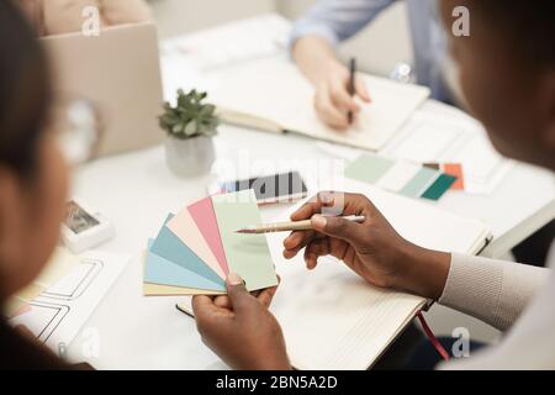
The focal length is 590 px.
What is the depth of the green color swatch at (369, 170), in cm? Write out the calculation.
Edge pixels: (345, 174), (394, 162)
Actual size: about 9.5 cm
Size in the image = sqrt((394 - 345)^2 + (174 - 162)^2) = 50 px
Depth = focal length * actual size / size in the image = 590 * 9.5 / 50 = 112.1 cm
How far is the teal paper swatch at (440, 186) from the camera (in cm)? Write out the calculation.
Edge pixels: (450, 174), (427, 199)
Actual size: about 6.1 cm
Size in the image = sqrt((450 - 427)^2 + (199 - 174)^2) = 34 px
Depth = focal length * actual size / size in the image = 590 * 6.1 / 34 = 105.9 cm
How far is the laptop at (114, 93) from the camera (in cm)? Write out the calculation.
Edge pixels: (101, 28), (120, 153)
Actual size: about 23.7 cm
Size in the image = sqrt((120 - 101)^2 + (153 - 28)^2) = 126 px
Depth = focal length * actual size / size in the image = 590 * 23.7 / 126 = 111.0 cm
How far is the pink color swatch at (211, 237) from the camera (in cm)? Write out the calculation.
Edge pixels: (192, 203), (228, 273)
Actual size: about 11.4 cm
Size in the image = sqrt((228 - 192)^2 + (273 - 203)^2) = 79 px
Depth = focal length * actual size / size in the image = 590 * 11.4 / 79 = 85.1 cm
